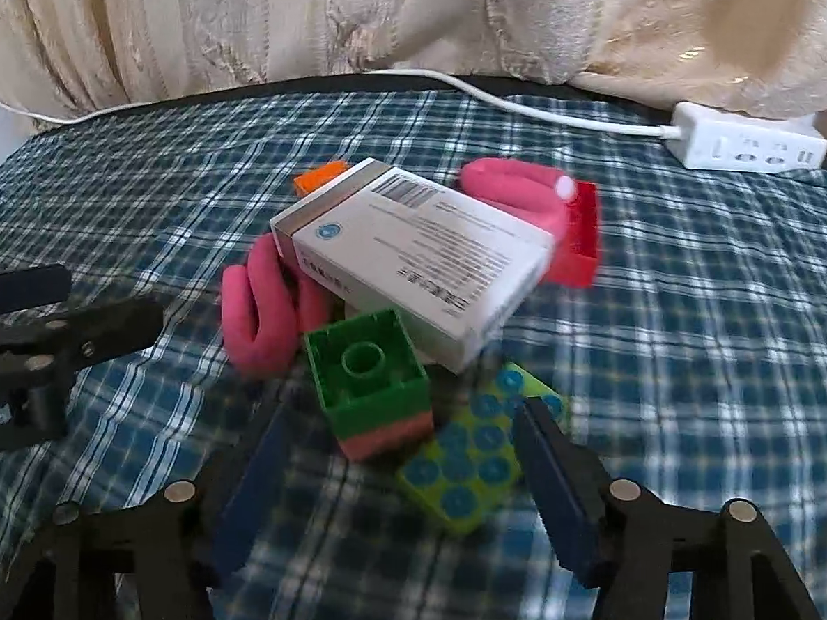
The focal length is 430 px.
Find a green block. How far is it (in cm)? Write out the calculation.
Position in the image: (368, 375)
Edges: (350, 319), (385, 425)
Apparent size = sqrt((385 - 350)**2 + (425 - 319)**2) = 112 px
Physical size ~ 3.5 cm
Distance = focal length * physical size / apparent size = 430 * 3.5 / 112 = 13.4 cm
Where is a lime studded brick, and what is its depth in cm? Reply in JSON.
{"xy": [476, 462], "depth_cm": 12.9}
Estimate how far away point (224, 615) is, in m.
0.106
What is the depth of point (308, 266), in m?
0.174
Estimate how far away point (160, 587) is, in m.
0.048
